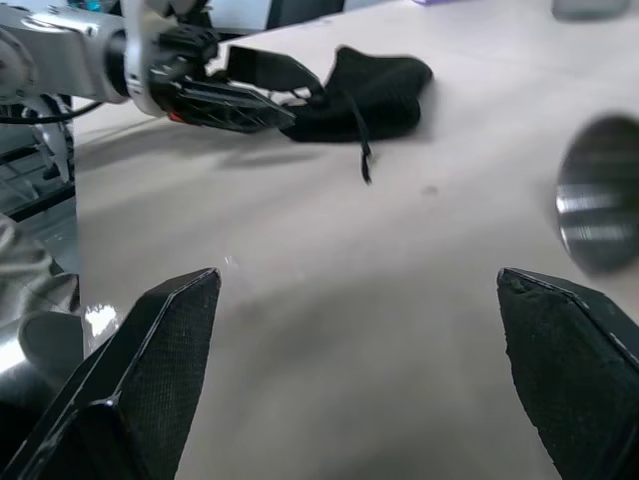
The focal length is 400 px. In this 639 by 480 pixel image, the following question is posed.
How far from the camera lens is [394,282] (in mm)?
160

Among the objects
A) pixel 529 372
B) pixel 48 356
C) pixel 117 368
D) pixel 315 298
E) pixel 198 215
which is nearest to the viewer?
pixel 117 368

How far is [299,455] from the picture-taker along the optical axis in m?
0.10

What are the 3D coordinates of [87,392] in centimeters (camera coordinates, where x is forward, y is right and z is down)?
(5.7, -3.4, 2.2)

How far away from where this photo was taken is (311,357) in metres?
0.13

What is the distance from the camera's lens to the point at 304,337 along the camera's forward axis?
0.462 feet

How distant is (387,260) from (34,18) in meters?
0.30

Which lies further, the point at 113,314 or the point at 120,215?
the point at 120,215

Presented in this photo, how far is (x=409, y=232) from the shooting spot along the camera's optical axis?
18.6 cm

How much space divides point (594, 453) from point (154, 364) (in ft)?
0.24

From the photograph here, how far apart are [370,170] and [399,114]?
6.3 cm

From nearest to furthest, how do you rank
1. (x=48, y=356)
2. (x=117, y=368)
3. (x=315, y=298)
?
(x=117, y=368), (x=315, y=298), (x=48, y=356)

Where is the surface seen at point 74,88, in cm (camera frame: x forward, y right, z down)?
(29.3, -18.3, -11.5)

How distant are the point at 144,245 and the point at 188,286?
0.15 metres

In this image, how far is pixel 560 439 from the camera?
0.07 meters

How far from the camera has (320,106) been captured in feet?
0.95

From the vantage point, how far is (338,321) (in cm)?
14.7

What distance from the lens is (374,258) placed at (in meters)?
0.17

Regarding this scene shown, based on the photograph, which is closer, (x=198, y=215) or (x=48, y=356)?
(x=198, y=215)

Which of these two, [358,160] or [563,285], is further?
[358,160]

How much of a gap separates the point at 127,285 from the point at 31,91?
0.20m

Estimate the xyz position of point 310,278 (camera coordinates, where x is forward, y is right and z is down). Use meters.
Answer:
(0.171, -0.003, 0.016)
